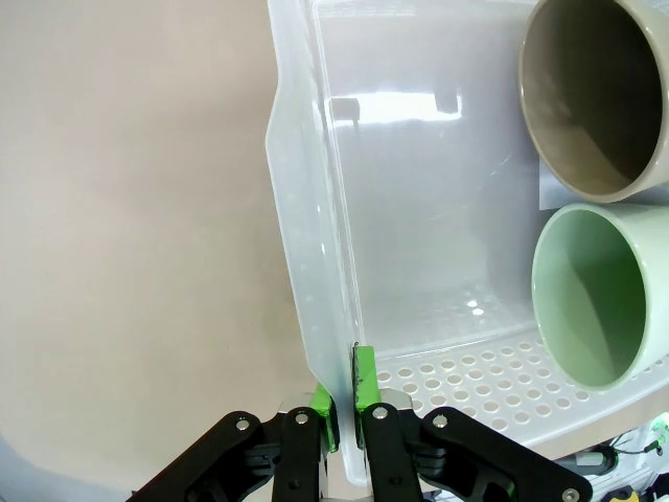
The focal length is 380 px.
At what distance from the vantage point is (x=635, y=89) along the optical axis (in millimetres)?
155

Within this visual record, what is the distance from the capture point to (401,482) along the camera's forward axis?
0.074m

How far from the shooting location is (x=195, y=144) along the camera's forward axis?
0.587 ft

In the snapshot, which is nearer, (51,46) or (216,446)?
(216,446)

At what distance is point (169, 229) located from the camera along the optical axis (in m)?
0.194

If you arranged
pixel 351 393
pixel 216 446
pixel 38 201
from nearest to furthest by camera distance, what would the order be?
pixel 216 446, pixel 351 393, pixel 38 201

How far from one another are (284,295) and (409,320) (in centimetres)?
7.2

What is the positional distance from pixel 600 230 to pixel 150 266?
0.251m

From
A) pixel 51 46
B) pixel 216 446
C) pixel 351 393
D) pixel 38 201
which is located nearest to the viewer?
pixel 216 446

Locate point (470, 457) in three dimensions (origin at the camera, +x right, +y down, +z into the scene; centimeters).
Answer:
(3.4, 5.0, 8.0)

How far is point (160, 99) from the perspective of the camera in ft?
0.559

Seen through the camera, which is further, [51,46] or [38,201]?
[38,201]

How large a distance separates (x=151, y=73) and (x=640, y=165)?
27.5 centimetres

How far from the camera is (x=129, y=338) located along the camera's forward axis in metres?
0.218

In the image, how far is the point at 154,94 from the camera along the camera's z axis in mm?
169

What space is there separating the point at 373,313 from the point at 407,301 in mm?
21

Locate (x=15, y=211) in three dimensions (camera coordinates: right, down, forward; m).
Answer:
(-0.214, -0.030, 0.189)

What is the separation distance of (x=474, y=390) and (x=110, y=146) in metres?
0.242

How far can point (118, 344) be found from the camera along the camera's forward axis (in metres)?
0.220

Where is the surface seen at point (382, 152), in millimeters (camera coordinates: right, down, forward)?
(24, -52, 184)

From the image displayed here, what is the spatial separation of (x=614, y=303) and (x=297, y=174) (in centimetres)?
18.7

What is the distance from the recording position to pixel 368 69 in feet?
0.545
